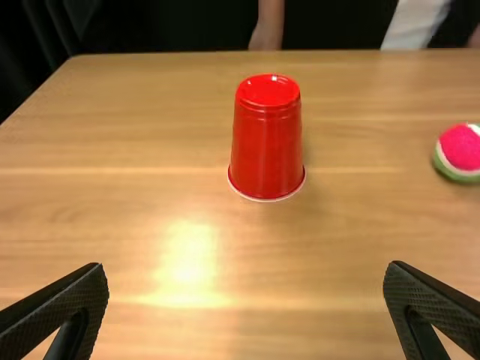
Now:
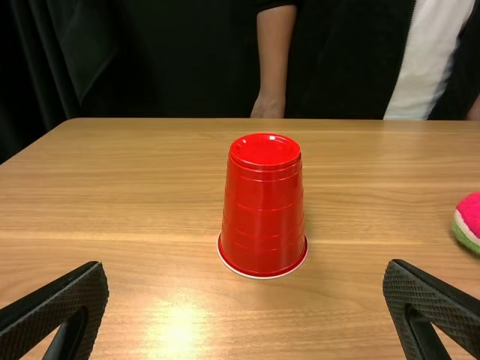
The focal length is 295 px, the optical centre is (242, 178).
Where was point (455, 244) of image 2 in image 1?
[433, 170]
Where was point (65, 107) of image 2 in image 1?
[65, 43]
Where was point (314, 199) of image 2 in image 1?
[312, 131]
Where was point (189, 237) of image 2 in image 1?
[202, 169]
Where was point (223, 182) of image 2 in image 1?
[229, 118]
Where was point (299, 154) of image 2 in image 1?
[299, 93]
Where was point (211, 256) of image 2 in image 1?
[221, 184]
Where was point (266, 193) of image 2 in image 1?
[269, 130]
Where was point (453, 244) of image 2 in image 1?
[431, 171]
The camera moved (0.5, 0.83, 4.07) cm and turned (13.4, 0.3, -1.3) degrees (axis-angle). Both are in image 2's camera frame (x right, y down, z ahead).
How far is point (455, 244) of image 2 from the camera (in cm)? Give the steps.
Match in image 1: (433, 170)
Lens distortion: small
Corrected for the turn = (433, 170) rotated by (-13.4, -0.3, 1.3) degrees = (435, 244)
Shift in x = 435 − 455 = -20 px
Pixels from centre = 435 − 242 = 193 px
Depth = (focal length × move right − pixels from centre × move ahead) ÷ shift = (295 × 0.5 − 193 × 4.07) ÷ (-20) = (147.5 − 785.51) ÷ (-20) = -638.01 ÷ (-20) = 31.9 cm
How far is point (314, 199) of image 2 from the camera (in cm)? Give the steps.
Match in image 1: (312, 131)
Lens distortion: small
Corrected for the turn = (312, 131) rotated by (-13.4, -0.3, 1.3) degrees = (310, 202)
Shift in x = 310 − 314 = -4 px, too small to triangulate
Depth by eye ≈ 37.8 cm
